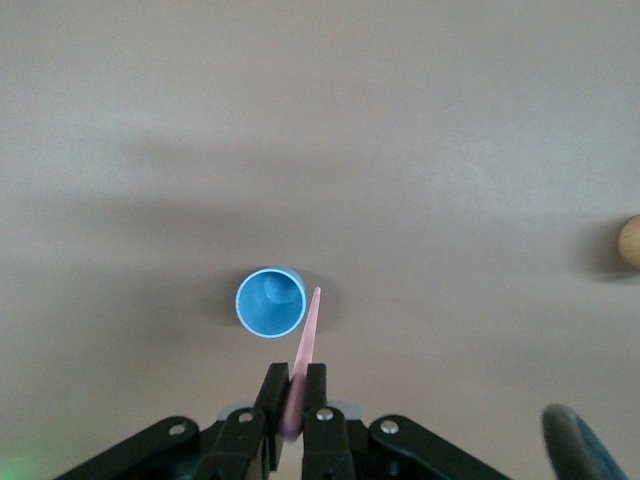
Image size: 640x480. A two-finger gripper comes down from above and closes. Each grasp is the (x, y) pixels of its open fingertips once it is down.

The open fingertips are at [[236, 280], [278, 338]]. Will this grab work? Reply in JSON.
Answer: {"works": true}

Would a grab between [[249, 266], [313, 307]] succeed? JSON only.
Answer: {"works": true}

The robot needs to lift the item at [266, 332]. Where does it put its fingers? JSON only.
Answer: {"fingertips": [[242, 277], [305, 318]]}

